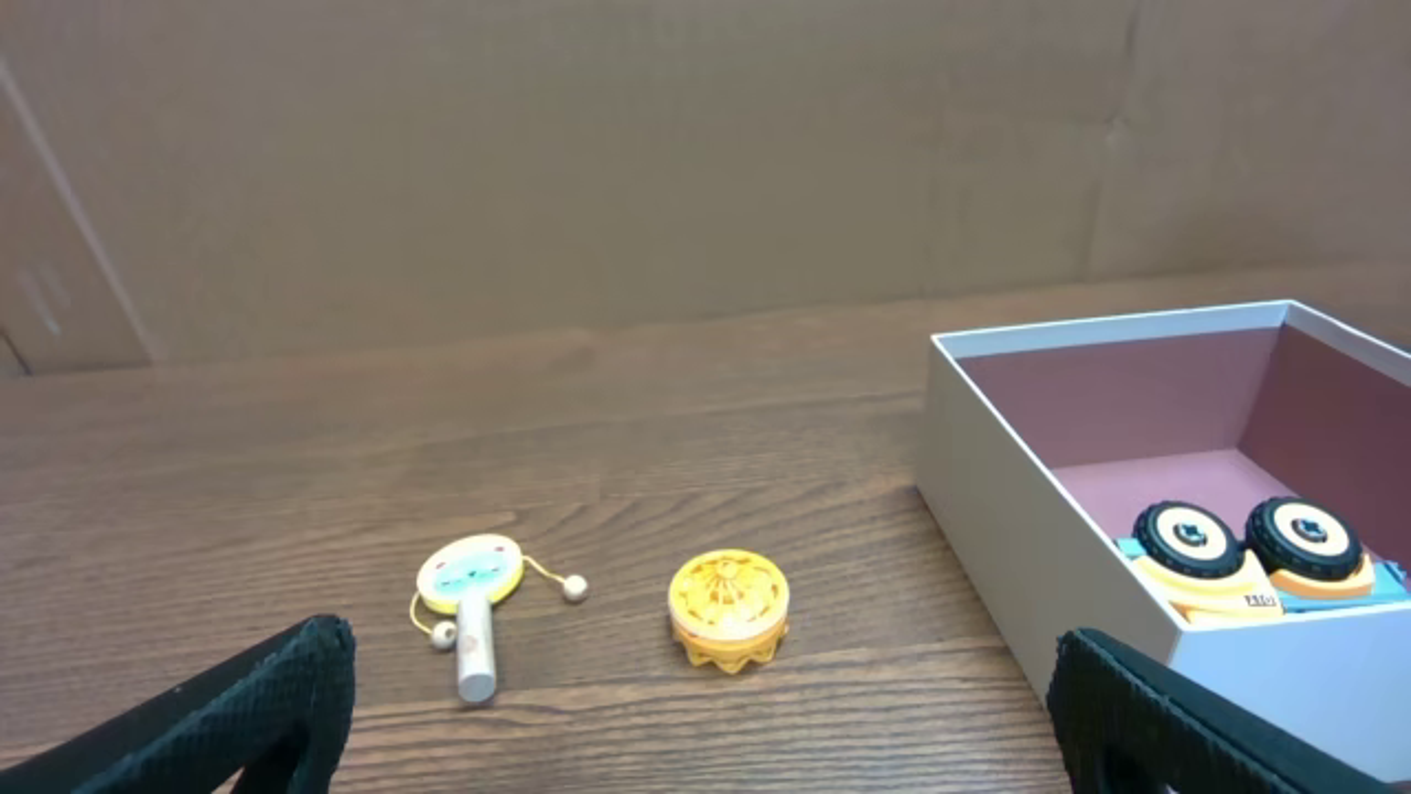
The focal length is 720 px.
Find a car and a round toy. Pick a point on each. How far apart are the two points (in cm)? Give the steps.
Car: at (1246, 554), depth ≈ 24.7 cm
Round toy: at (728, 607), depth ≈ 29.8 cm
Offset in the image plane ≈ 18.2 cm
Depth offset = 29.8 - 24.7 = 5.1 cm
Distance = √(offset in the image plane² + depth offset²) = √(18.2² + 5.1²) = 18.9 cm
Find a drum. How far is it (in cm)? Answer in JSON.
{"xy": [468, 583], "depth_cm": 33.6}
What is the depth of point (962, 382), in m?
0.32
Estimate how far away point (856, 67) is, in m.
0.53
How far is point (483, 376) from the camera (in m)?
0.55
